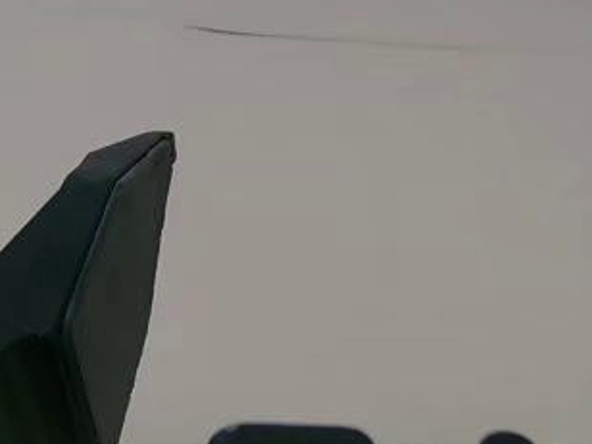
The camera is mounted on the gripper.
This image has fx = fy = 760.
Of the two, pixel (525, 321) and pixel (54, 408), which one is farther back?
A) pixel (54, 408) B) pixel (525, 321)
B
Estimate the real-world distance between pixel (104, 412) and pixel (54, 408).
8 mm
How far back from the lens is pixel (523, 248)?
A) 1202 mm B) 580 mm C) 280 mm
C
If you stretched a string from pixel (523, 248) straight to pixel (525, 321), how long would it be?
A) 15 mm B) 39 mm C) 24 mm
B
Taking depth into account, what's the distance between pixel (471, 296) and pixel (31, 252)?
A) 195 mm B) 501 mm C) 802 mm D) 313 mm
A
